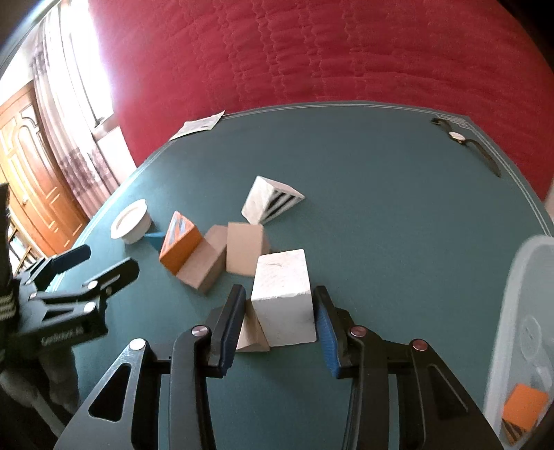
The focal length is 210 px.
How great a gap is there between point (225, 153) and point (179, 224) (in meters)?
0.191

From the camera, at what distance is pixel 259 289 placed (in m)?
0.106

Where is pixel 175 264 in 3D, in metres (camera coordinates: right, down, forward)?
(-0.084, 0.025, 0.160)

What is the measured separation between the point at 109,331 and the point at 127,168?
68.59 inches

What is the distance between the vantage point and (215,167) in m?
0.290

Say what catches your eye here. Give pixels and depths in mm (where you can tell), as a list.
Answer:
- orange block (525,408)
- bin (526,312)
- white block (284,301): 100 mm

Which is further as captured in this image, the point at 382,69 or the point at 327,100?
the point at 327,100

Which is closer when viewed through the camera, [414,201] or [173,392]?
[173,392]

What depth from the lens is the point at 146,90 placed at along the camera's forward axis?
0.497m

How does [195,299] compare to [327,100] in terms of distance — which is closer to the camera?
[195,299]

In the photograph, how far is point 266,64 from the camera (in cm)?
39.1

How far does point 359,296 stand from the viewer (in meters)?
0.127

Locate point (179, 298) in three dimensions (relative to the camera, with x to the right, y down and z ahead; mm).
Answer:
(-79, 52, 154)

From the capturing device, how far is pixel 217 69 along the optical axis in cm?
42.0

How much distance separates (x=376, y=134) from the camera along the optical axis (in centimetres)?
26.5

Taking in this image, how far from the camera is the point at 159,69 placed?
0.434m

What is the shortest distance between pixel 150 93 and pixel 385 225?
2.559 ft

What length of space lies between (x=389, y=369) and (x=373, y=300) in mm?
66
